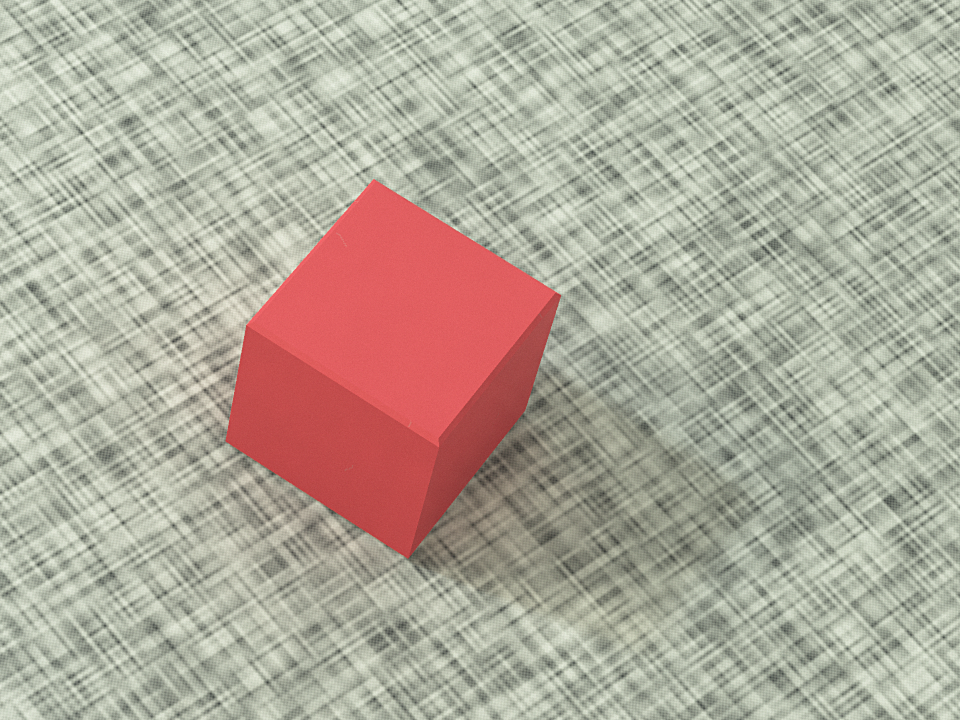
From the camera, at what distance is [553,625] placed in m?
0.889

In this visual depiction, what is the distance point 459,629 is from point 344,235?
0.106 metres

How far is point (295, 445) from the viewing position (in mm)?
883

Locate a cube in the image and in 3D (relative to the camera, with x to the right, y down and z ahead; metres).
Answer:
[389, 367], at (-0.023, 0.002, 0.854)

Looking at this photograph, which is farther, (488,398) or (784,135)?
(784,135)

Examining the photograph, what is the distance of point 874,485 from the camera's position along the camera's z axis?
92.8 centimetres

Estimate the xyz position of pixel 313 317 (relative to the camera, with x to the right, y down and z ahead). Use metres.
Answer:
(-0.042, -0.011, 0.859)

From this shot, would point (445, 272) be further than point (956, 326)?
No

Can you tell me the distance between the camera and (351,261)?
34.27 inches

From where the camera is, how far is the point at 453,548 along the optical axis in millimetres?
897

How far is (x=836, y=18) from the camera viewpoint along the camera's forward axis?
1.018m

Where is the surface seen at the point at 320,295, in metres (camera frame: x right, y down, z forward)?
(-0.040, -0.016, 0.863)

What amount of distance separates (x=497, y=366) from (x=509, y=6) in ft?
0.576

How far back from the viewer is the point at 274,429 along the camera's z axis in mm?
884

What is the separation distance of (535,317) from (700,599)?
0.091m

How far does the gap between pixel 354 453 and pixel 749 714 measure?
0.403ft

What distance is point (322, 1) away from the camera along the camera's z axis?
0.991 metres

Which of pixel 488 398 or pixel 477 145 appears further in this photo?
pixel 477 145
